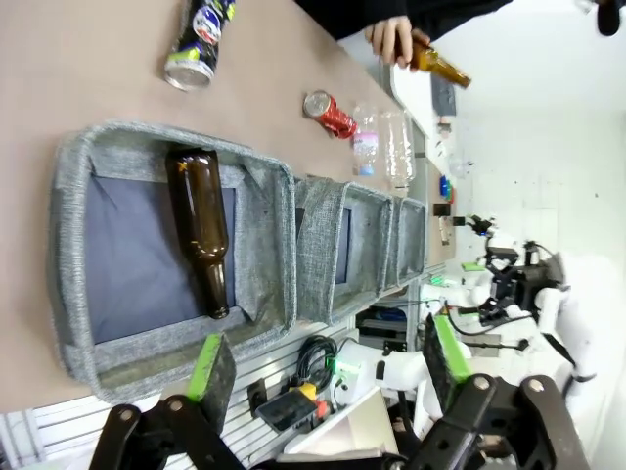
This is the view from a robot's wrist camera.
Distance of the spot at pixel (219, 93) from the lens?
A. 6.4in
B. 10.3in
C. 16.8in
C
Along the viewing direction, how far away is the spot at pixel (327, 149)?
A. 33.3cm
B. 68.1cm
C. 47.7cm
B
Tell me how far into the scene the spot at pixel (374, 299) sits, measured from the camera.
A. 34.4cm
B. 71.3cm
B
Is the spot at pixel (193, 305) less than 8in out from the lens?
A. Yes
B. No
B
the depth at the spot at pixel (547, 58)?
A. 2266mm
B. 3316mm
A
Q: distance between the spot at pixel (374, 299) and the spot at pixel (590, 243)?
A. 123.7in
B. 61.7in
A
